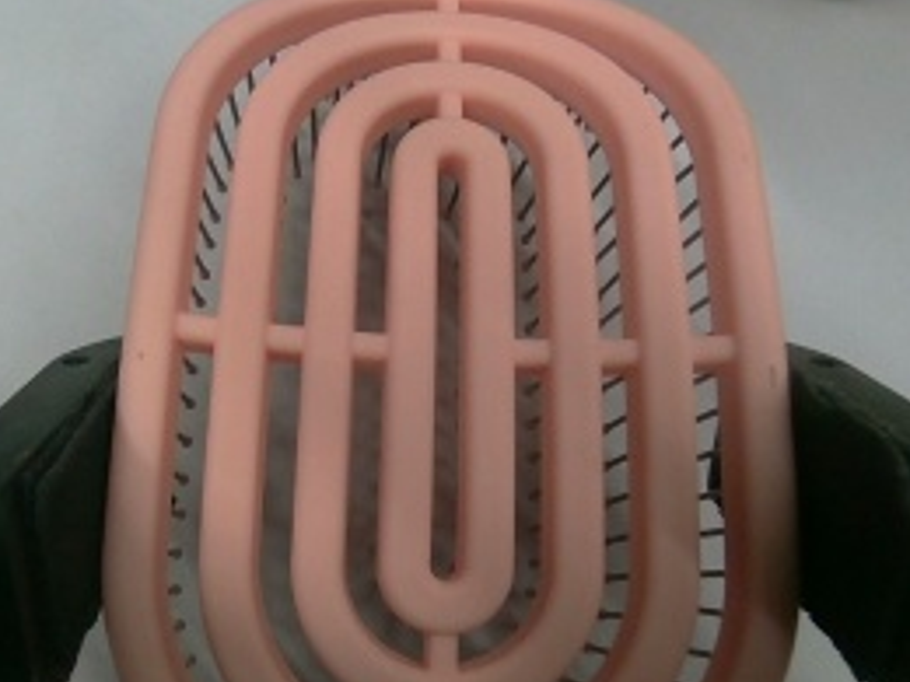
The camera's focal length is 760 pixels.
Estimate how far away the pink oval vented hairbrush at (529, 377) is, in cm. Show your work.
Actual span: about 6.7 cm
Edge pixels: (124, 377), (785, 377)
Span in pixels = 785 - 124 = 661 px
Distance = focal length * actual span / span in pixels = 760 * 6.7 / 661 = 7.7 cm
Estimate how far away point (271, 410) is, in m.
0.11
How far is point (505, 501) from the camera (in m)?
0.07
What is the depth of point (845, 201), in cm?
13.3
